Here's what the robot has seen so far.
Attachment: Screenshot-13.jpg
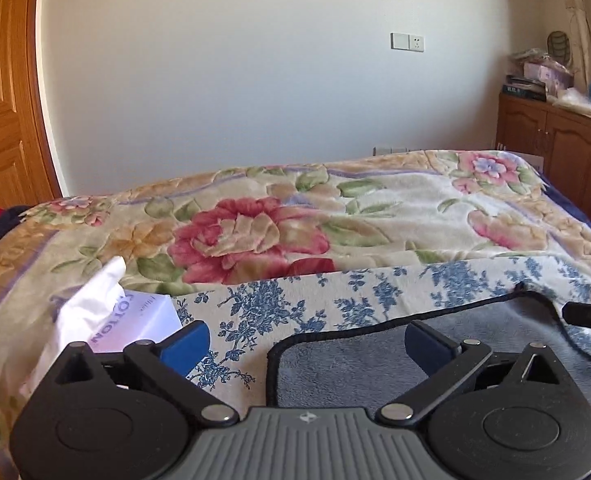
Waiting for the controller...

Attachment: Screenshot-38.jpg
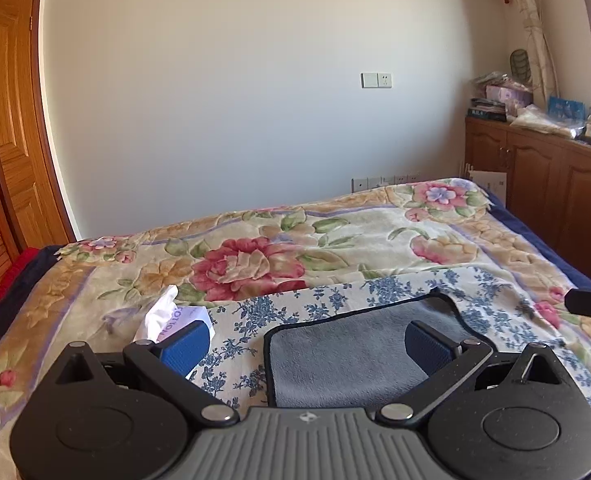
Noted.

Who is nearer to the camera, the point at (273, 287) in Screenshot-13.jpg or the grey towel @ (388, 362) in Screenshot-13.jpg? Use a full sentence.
When the point at (273, 287) in Screenshot-13.jpg and the grey towel @ (388, 362) in Screenshot-13.jpg are compared by distance to the camera, the closer is the grey towel @ (388, 362) in Screenshot-13.jpg.

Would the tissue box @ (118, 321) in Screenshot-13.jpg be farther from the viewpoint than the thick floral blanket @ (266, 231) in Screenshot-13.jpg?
Nope.

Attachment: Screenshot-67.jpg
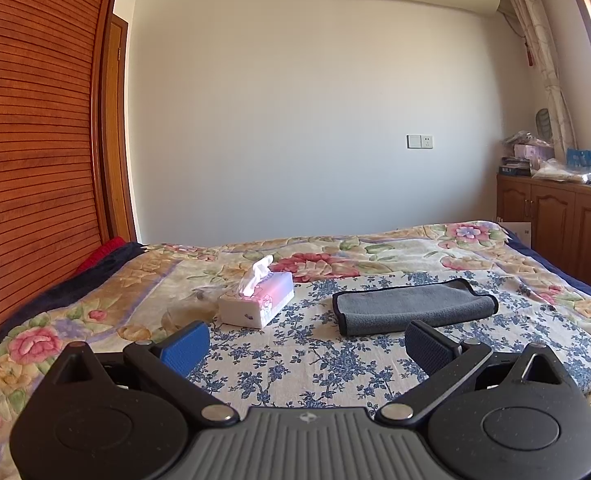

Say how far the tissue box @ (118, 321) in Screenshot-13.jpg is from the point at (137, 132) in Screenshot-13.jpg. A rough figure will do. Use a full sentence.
The distance of the tissue box @ (118, 321) in Screenshot-13.jpg from the point at (137, 132) in Screenshot-13.jpg is about 132cm.

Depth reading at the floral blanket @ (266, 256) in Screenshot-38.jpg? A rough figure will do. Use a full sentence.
The floral blanket @ (266, 256) in Screenshot-38.jpg sits 67cm from the camera.

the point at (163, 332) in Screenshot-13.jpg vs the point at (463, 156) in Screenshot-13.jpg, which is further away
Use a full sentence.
In terms of distance to the camera, between the point at (163, 332) in Screenshot-13.jpg and the point at (463, 156) in Screenshot-13.jpg the larger belongs to the point at (463, 156) in Screenshot-13.jpg.

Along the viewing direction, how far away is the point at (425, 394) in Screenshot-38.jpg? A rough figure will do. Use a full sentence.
As far as I can tell, the point at (425, 394) in Screenshot-38.jpg is 6cm from the camera.

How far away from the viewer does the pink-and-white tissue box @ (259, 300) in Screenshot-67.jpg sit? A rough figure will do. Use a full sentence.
Relative to the camera, the pink-and-white tissue box @ (259, 300) in Screenshot-67.jpg sits at a depth of 48cm.

